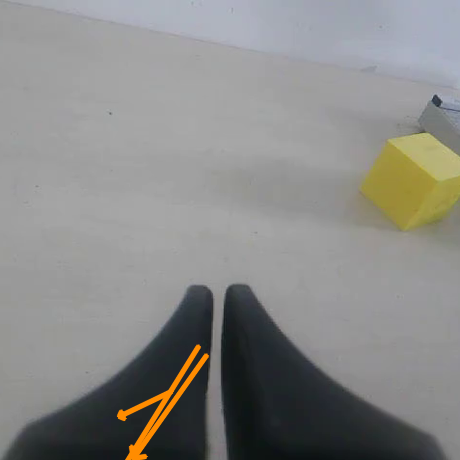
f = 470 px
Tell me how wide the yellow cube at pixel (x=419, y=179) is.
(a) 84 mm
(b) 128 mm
(a) 84 mm
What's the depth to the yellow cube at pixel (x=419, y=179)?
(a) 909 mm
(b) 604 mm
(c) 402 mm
(c) 402 mm
